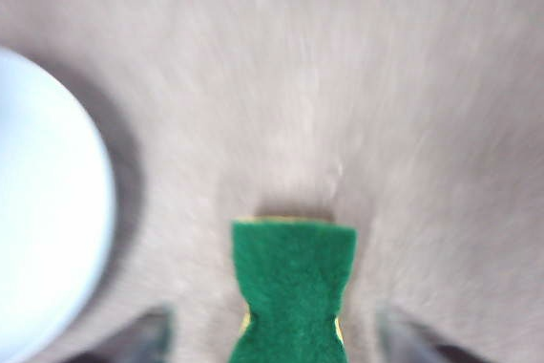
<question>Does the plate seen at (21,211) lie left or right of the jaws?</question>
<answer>left</answer>
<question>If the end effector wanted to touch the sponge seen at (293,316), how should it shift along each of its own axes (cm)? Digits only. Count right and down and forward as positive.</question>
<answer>(+0.9, +4.8, +7.1)</answer>
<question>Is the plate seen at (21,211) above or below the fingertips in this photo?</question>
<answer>above</answer>
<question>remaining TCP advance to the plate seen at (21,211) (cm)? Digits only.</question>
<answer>14.2</answer>
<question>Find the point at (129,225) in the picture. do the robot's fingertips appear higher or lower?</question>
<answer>lower</answer>
